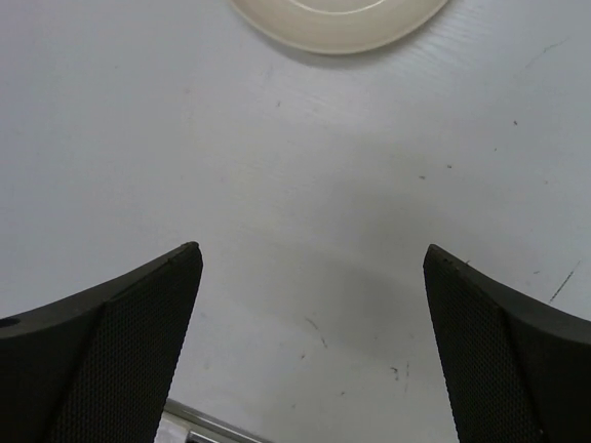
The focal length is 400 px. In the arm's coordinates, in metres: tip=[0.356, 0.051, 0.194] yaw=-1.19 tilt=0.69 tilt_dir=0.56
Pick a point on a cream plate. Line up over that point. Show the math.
Cream plate: at (320, 3)
Going straight down, the gripper lands at: (354, 181)
Gap right in the image ≈ -0.028 m
Gap up in the image ≈ 0.134 m
Image right, in the arm's axes = (cos(yaw), sin(yaw)) = (cos(-1.19), sin(-1.19)) = (0.372, -0.928)
Image up, in the arm's axes = (-sin(yaw), cos(yaw)) = (0.928, 0.372)
Move = gap right × image right + gap up × image up = -0.028 × (0.372, -0.928) + 0.134 × (0.928, 0.372) = (0.114, 0.076) m
Target = tip + move = (0.356, 0.051) + (0.114, 0.076) = (0.470, 0.127) m
Distance to move = √(0.114² + 0.076²) = 0.137 m
Lined up before moving (within 0.02 m)? 0.137 ≥ 0.02, so no
